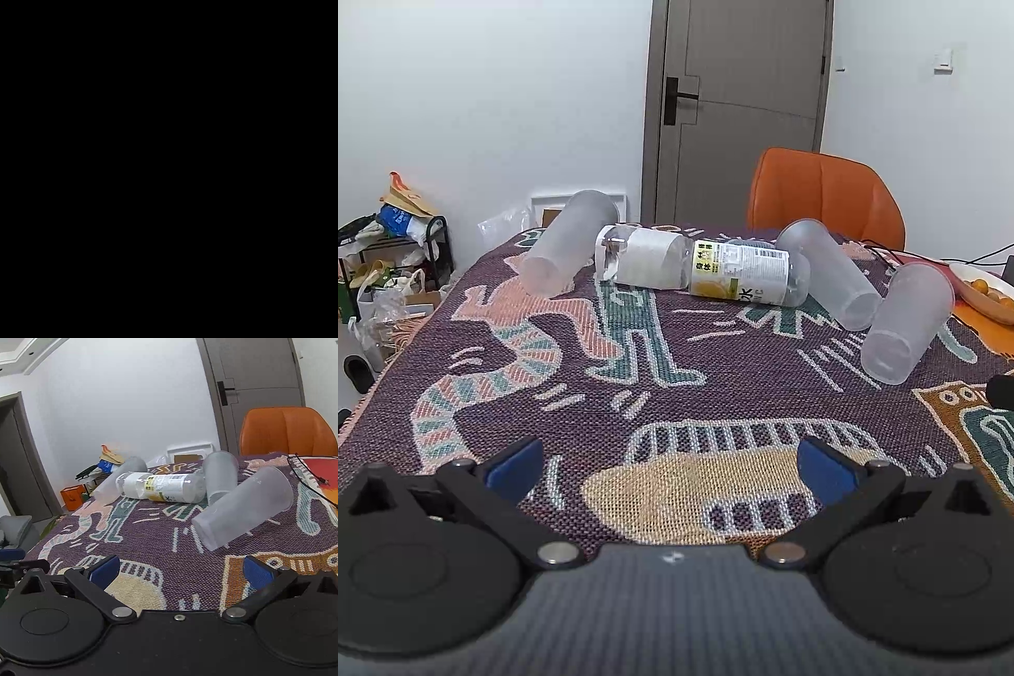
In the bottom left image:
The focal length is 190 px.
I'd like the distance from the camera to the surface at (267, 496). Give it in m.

Roughly 0.25 m.

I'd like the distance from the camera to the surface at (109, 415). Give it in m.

Roughly 1.83 m.

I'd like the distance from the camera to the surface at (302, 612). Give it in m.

Roughly 0.05 m.

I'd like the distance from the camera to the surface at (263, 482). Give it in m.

Roughly 0.26 m.

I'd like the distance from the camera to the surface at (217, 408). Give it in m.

Roughly 1.50 m.

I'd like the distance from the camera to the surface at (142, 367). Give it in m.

Roughly 1.49 m.

